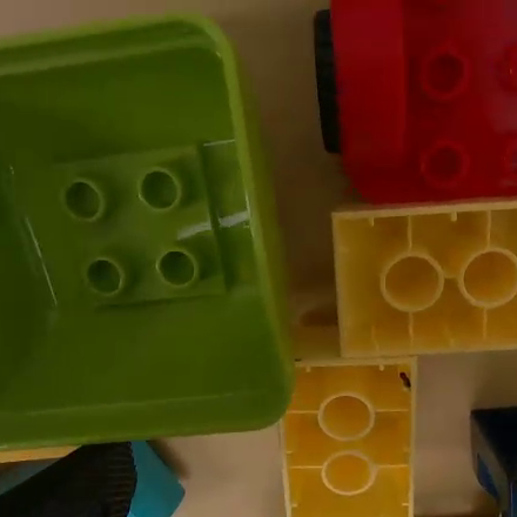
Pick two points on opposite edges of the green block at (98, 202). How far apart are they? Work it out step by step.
Actual size ~ 6.7 cm
Opposite edges: (83, 29), (119, 441)
Size in pixels = sqrt((119 - 83)**2 + (441 - 29)**2) = 414 px
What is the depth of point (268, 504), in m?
0.142
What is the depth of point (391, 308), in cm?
10.1
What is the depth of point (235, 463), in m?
0.138
